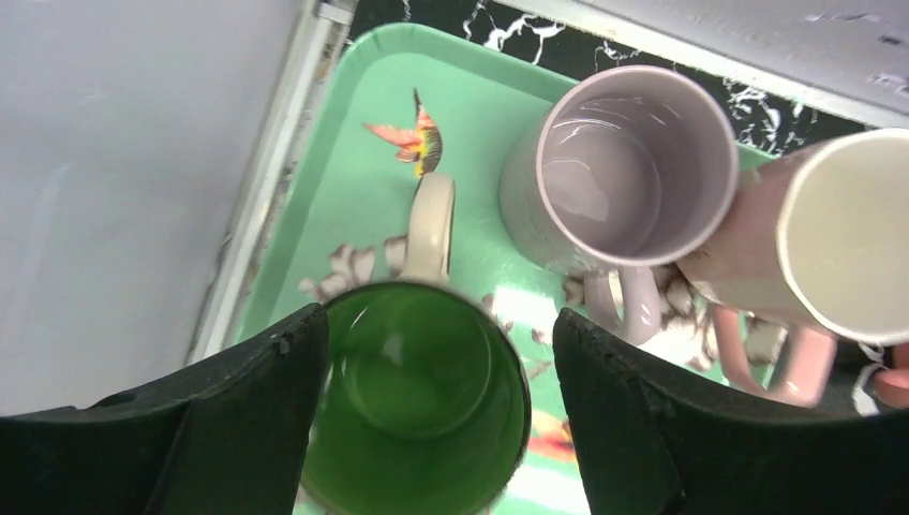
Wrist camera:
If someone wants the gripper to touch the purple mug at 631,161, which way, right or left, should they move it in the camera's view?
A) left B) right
B) right
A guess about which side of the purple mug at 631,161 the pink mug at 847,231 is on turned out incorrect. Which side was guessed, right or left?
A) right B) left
B) left
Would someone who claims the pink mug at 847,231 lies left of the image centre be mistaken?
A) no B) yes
B) yes
